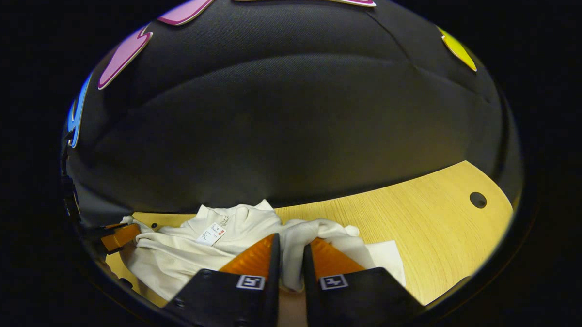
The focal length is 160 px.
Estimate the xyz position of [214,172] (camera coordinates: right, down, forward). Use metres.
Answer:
(-0.107, 0.013, 0.197)

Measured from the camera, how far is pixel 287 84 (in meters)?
0.126

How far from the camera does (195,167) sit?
0.618 ft

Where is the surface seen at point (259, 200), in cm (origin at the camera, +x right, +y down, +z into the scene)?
(-5.5, 7.2, 25.6)

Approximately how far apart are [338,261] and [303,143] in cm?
13.9

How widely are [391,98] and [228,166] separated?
8.82 inches

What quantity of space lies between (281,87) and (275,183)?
5.87 inches

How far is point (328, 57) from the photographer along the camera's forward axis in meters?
0.107

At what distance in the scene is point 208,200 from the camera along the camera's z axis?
0.832 ft

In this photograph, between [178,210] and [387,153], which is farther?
[178,210]

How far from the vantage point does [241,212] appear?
253 mm

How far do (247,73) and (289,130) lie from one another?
79 millimetres

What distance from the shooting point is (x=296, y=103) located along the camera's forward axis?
0.141 meters

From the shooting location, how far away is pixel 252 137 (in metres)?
0.164

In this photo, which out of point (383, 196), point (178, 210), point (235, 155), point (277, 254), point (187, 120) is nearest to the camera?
point (277, 254)

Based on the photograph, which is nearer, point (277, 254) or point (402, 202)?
point (277, 254)

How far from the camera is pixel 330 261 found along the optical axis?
8.1cm
